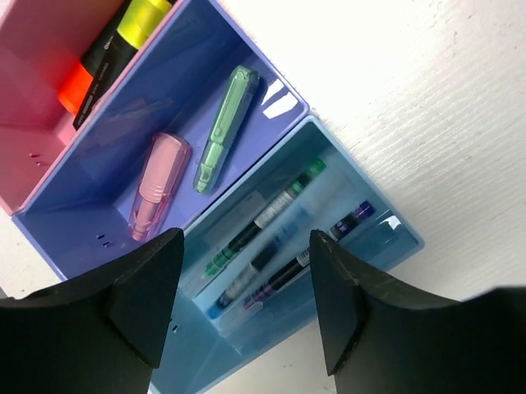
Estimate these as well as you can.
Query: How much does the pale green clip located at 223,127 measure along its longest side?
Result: I make the pale green clip located at 223,127 about 8.4 cm.
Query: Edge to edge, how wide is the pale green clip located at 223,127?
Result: About 1.5 cm, judging by the image.
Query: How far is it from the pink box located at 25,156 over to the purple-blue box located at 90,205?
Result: I'd say 5.3 cm.
